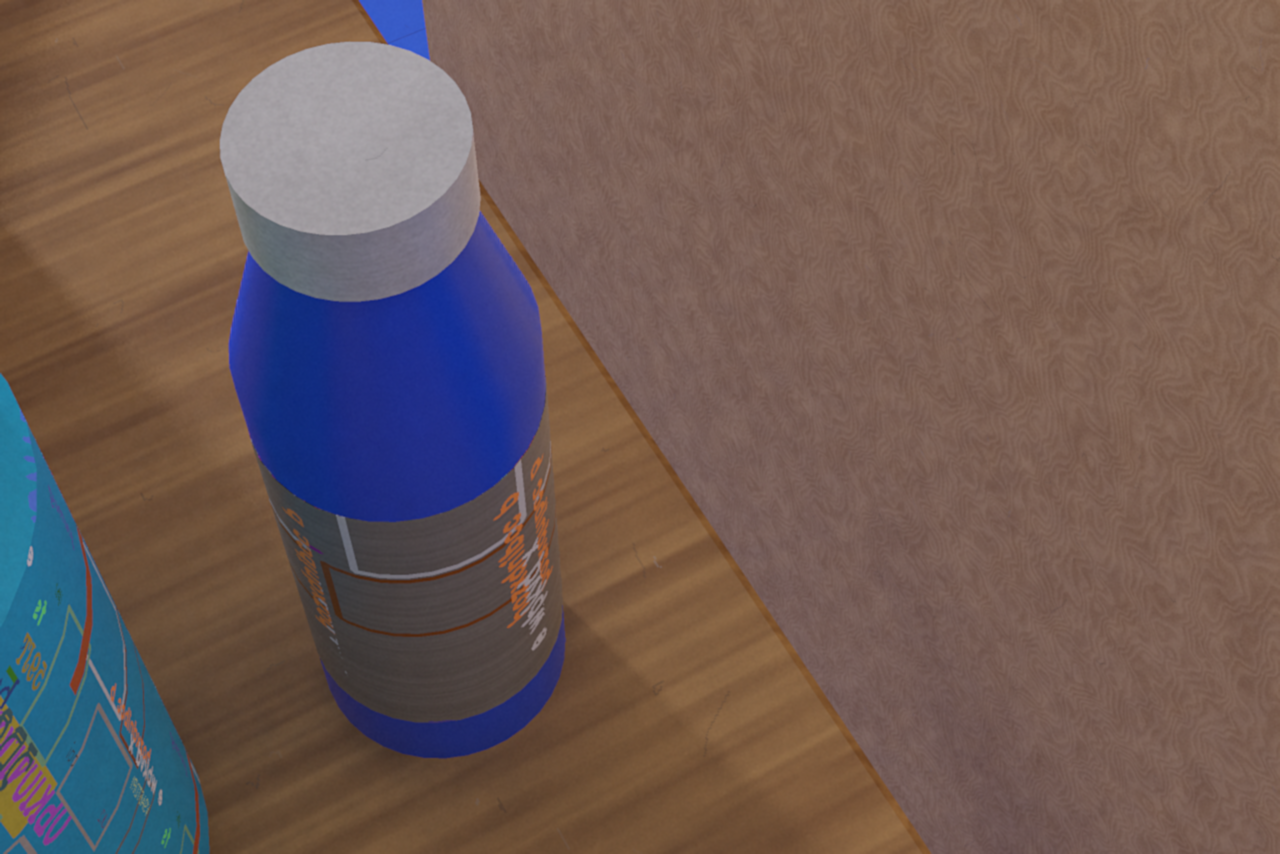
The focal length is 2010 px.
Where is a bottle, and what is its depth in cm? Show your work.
Location: (395, 398)
Endpoints: (252, 442), (543, 355)
Apparent span = √((543 - 252)² + (442 - 355)²) = 304 px
Actual span ≈ 4.1 cm
Distance = focal length · actual span / apparent span = 2010 · 4.1 / 304 = 27.1 cm
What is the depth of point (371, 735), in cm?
34.3
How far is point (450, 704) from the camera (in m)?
0.325
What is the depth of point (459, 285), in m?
0.251
